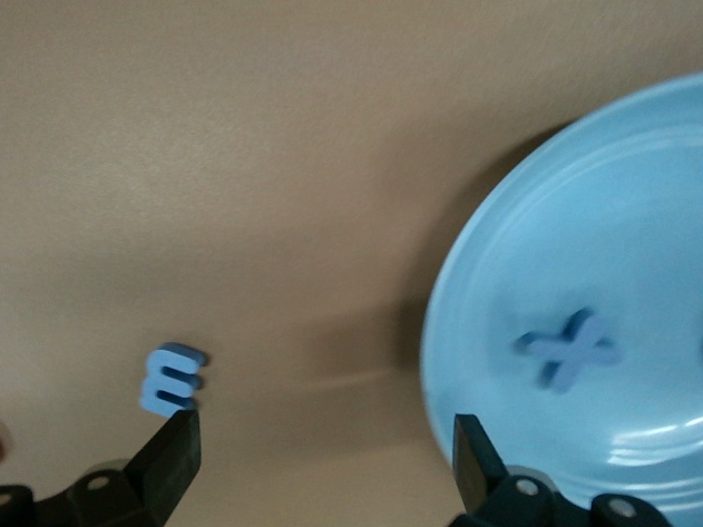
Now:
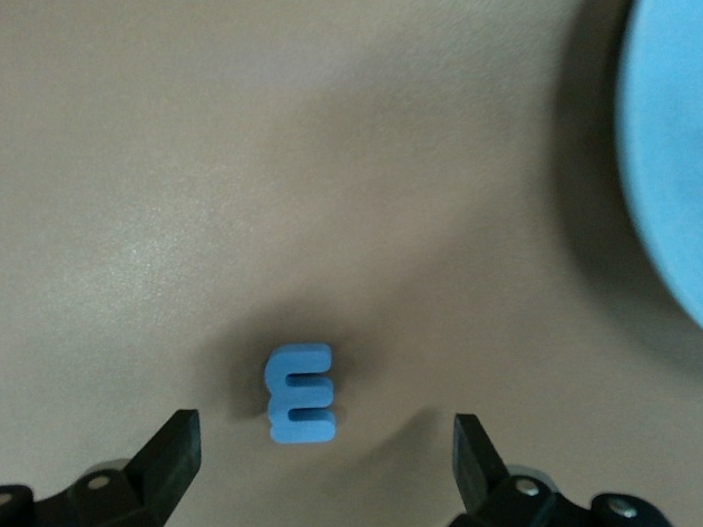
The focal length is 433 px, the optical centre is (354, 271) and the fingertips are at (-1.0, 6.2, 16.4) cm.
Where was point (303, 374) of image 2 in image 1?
[174, 370]
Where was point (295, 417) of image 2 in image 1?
[160, 396]
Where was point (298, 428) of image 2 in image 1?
[159, 404]
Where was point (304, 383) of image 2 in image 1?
[174, 376]
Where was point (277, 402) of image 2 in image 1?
[150, 381]
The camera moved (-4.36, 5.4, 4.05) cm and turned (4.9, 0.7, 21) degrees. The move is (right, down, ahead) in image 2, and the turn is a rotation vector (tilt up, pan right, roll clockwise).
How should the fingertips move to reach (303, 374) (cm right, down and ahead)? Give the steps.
In image 1: (174, 370)
Lens distortion: small
Corrected for the turn = (174, 370) rotated by (-4.9, -0.7, -21) degrees = (218, 471)
Shift in y = 471 − 374 = 97 px
Pixels from centre = 471 − 271 = 200 px
Depth = (focal length × move down − pixels from centre × move ahead) / shift = (433 × 5.4 − 200 × 4.05) / 97 = (2338.2 − 810) / 97 = 1528.2 / 97 = 15.8 cm
Right of the camera = (x − centre x) × depth / focal length = (303 − 354) × 15.8 / 433 = -1.9 cm
Down from the camera = (y − centre y) × depth / focal length = (374 − 271) × 15.8 / 433 = 3.8 cm
From the fingertips = (right, down, depth) − fingertips = (-1.9, 3.8, 15.8) − (-1.0, 6.2, 16.4) = (-0.9, -2.4, -0.6) cm
Between the fingers? no
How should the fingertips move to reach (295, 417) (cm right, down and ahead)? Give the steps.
In image 1: (160, 396)
Lens distortion: small
Corrected for the turn = (160, 396) rotated by (-4.9, -0.7, -21) degrees = (214, 503)
Shift in y = 503 − 417 = 86 px
Pixels from centre = 503 − 271 = 232 px
Depth = (focal length × move down − pixels from centre × move ahead) / shift = (433 × 5.4 − 232 × 4.05) / 86 = (2338.2 − 939.6) / 86 = 1398.6 / 86 = 16.3 cm
Right of the camera = (x − centre x) × depth / focal length = (295 − 354) × 16.3 / 433 = -2.2 cm
Down from the camera = (y − centre y) × depth / focal length = (417 − 271) × 16.3 / 433 = 5.5 cm
From the fingertips = (right, down, depth) − fingertips = (-2.2, 5.5, 16.3) − (-1.0, 6.2, 16.4) = (-1.2, -0.7, -0.1) cm
Between the fingers? yes
